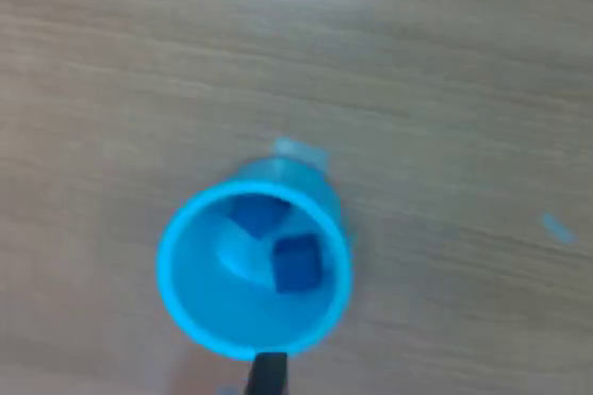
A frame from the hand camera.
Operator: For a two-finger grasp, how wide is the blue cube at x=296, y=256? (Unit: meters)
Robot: Probably around 0.029 m.
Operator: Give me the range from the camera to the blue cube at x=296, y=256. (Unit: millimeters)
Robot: Close to 369 mm.
